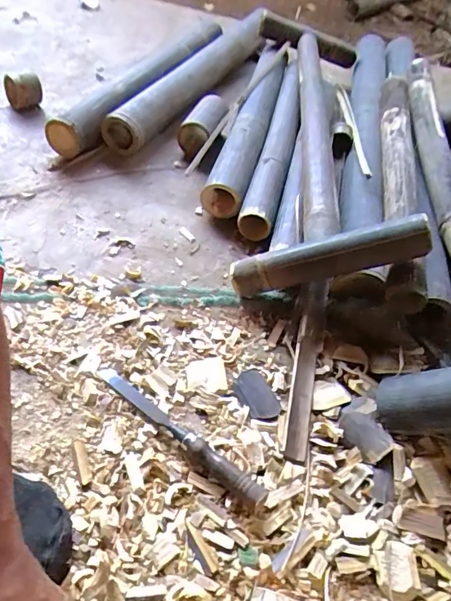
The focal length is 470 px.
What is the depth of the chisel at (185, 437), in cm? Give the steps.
Endpoints: (97, 372), (262, 503)
Real size: about 25.1 cm
Size in the image = sqrt((262 - 97)^2 + (503 - 372)^2) = 211 px
Distance = focal length * real size / size in the image = 470 * 25.1 / 211 = 55.9 cm
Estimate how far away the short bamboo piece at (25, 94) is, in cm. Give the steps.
Endpoints: (22, 72), (22, 112)
Real size: about 8.5 cm
Size in the image = 112 - 72 = 40 px
Distance = focal length * real size / size in the image = 470 * 8.5 / 40 = 99.9 cm
